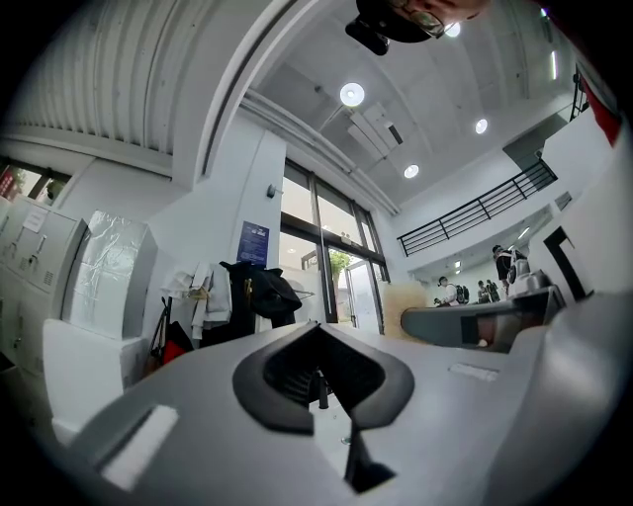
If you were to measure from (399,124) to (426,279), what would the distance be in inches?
222.82

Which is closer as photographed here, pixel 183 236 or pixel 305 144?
pixel 183 236

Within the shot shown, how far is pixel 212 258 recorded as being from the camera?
115.6 centimetres

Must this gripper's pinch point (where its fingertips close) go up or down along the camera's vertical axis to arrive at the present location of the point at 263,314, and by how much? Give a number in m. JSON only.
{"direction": "down", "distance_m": 0.350}

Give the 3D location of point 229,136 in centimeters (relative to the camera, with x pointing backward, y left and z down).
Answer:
(-187.3, 137.2, -183.3)

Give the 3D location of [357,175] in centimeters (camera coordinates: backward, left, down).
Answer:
(-432.2, -136.0, -235.2)

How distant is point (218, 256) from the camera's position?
3.940 feet

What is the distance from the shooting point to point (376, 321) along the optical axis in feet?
10.170

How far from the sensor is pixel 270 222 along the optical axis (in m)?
1.755

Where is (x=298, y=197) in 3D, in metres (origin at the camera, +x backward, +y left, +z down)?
(-3.110, 0.355, -1.139)

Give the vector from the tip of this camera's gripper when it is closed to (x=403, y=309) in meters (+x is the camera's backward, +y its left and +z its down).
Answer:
(-0.024, -0.084, 0.009)

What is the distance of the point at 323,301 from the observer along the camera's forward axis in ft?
7.472

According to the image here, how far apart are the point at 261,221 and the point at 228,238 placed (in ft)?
1.497

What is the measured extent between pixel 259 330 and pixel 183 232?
3.536 feet

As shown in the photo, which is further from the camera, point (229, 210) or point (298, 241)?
point (298, 241)

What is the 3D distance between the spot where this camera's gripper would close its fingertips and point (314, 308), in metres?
2.154

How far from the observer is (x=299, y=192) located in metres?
3.204

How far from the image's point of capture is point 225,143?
1758 millimetres

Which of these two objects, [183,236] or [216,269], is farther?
[183,236]

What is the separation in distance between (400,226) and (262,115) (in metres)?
5.847

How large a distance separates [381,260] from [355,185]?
2.586 m

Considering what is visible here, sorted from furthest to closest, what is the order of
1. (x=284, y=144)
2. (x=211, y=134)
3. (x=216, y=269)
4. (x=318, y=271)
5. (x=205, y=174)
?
(x=284, y=144), (x=318, y=271), (x=205, y=174), (x=211, y=134), (x=216, y=269)

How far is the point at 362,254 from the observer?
366.9 cm

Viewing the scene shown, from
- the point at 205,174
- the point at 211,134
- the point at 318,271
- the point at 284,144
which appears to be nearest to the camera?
the point at 211,134

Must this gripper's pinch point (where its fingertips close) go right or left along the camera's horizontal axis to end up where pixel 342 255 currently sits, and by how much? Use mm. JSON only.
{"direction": "right", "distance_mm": 639}

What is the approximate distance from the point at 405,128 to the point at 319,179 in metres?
3.163

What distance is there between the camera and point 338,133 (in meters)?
3.547
